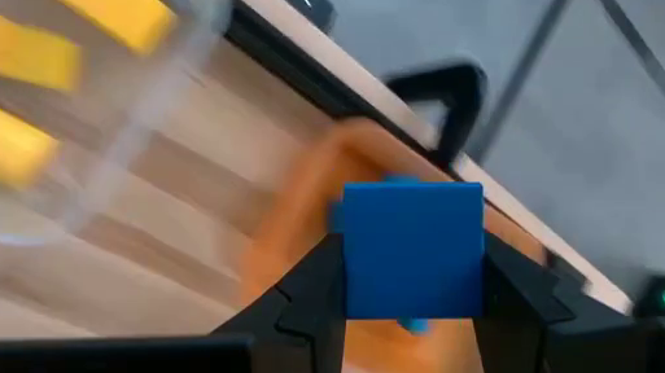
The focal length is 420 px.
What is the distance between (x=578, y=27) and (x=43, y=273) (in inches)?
73.49

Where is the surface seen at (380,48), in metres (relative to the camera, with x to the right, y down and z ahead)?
(0.146, -0.414, 1.242)

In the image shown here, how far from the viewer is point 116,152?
0.247 meters

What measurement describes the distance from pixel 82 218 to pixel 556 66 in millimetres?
1696

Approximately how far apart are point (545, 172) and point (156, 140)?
1.571m

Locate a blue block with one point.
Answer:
[412, 250]

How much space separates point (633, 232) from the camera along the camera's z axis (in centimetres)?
176.3

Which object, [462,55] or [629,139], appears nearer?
[462,55]

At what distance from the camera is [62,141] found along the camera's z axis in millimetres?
236

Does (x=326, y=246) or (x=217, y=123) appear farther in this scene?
(x=217, y=123)

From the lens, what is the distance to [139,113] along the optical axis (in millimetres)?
249

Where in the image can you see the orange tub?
(316, 196)

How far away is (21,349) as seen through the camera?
0.124 ft

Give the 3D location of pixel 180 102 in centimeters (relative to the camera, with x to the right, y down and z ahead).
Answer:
(-9.0, -5.0, 25.7)

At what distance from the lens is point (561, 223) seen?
1.588 m

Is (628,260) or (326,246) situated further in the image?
(628,260)

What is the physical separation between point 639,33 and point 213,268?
2159 mm

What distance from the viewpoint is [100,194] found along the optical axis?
246 millimetres

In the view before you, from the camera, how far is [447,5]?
4.354 feet
